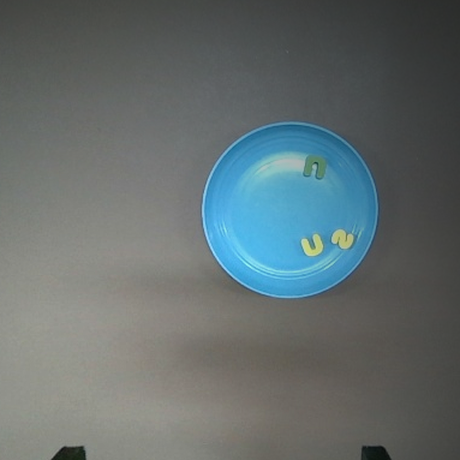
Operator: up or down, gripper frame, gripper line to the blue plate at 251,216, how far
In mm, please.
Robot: Up: 102 millimeters
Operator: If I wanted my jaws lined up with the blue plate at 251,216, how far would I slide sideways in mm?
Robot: Right: 6 millimeters
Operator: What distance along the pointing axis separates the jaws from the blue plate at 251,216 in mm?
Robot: 387 millimeters
